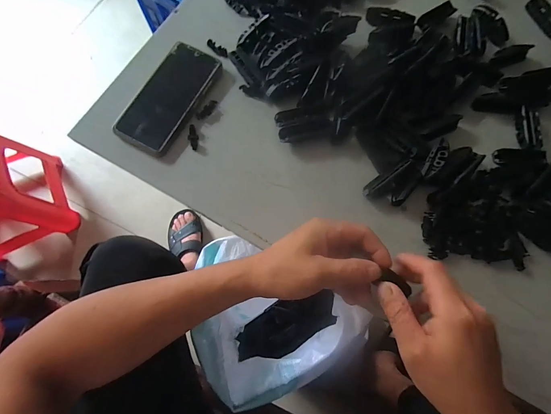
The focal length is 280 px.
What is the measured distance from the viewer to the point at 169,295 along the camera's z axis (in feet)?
0.927

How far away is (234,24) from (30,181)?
31.67 inches

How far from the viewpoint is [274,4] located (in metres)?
0.435

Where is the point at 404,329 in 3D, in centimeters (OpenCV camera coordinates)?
(11.3, 10.7, 24.5)

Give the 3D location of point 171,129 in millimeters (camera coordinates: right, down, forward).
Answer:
(-137, -102, 375)

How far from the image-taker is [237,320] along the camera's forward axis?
0.626 meters

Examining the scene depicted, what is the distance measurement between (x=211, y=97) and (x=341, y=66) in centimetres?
18.2

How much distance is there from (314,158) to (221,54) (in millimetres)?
205

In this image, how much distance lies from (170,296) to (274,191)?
0.176 meters

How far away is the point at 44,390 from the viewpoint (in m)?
0.251

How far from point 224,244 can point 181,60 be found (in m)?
0.290

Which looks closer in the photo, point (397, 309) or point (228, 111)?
point (397, 309)

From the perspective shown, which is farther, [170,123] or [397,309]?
[170,123]

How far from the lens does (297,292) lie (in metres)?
0.264

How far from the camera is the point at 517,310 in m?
0.342

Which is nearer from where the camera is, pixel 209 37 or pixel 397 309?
pixel 397 309

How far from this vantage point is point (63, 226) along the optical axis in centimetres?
85.6

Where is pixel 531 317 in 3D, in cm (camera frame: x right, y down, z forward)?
(31.1, 13.4, 33.9)

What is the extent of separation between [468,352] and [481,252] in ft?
0.587

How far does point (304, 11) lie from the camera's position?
41.8 centimetres

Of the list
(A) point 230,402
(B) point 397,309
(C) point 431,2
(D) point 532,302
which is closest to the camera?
(B) point 397,309

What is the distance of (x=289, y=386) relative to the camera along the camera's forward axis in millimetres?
433

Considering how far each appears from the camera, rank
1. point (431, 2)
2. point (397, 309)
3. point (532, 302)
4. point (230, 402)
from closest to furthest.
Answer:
point (397, 309) → point (532, 302) → point (230, 402) → point (431, 2)
